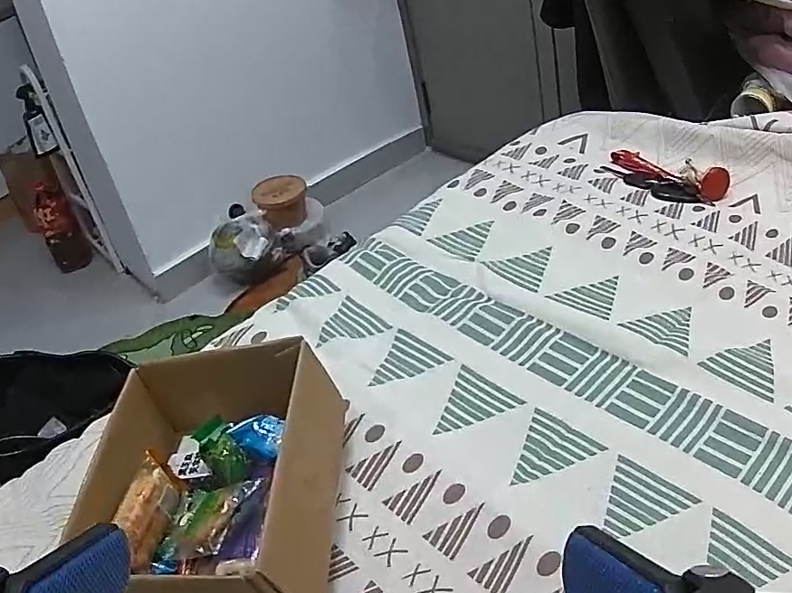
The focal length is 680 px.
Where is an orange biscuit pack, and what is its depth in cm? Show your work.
Pixel: (148, 500)
Edge pixels: (121, 501), (169, 527)
Span in the image = sqrt((169 - 121)**2 + (527 - 501)**2) = 55 px
Real span ~ 3.8 cm
Depth = focal length * real span / span in the image = 680 * 3.8 / 55 = 47.0 cm
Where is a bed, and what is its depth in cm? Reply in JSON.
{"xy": [687, 348], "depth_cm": 49.4}
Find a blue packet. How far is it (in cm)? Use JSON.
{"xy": [261, 429], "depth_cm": 48.5}
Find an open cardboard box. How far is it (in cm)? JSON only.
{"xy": [318, 422], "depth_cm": 46.1}
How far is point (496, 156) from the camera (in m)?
0.802
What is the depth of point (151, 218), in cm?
150.2
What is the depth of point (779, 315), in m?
0.492
